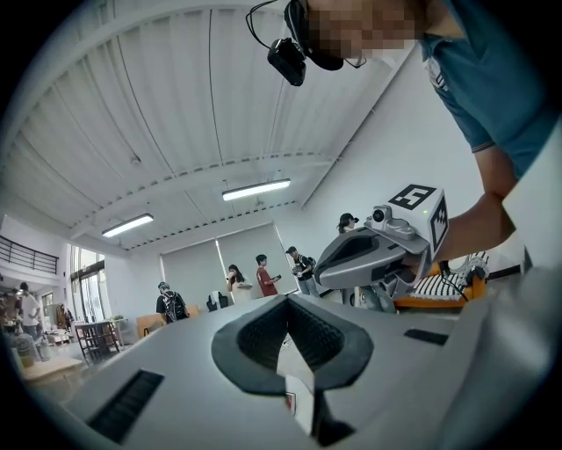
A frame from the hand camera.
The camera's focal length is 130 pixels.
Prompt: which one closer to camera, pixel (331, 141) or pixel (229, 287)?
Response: Pixel (331, 141) is nearer the lens.

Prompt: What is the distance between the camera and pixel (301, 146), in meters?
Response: Pixel (301, 146) sits about 1.94 m away.

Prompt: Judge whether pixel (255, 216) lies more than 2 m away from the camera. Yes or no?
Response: yes

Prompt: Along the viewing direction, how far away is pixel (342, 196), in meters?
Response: Depth: 2.55 m.

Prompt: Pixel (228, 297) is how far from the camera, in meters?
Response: Its depth is about 3.06 m.

